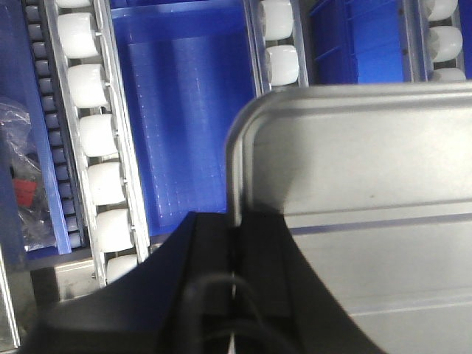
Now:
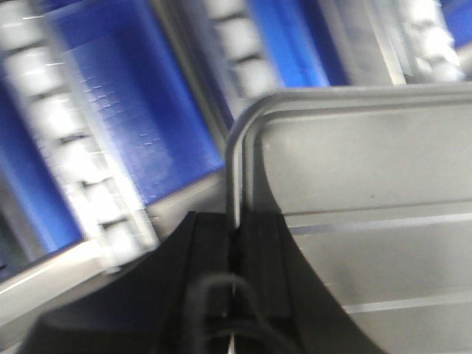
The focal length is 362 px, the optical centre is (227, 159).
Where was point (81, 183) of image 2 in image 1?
[89, 160]
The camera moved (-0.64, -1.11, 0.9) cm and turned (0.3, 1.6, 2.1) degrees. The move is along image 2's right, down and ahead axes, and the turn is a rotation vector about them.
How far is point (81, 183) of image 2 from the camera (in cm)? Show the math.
Same point in image 1: (89, 160)
Lens distortion: small
With the camera's turn undone = (89, 160) rotated by (-0.3, -1.6, -2.1) degrees = (77, 167)
Parallax in y = 167 - 183 = -16 px
Pixels from centre = 167 - 159 = 8 px
Depth = (focal length * move down - pixels from centre * move ahead) / parallax = (362 * (-1.11) - 8 * 0.9) / (-16) = (-401.82 - 7.2) / (-16) = -409.02 / (-16) = 25.6 cm
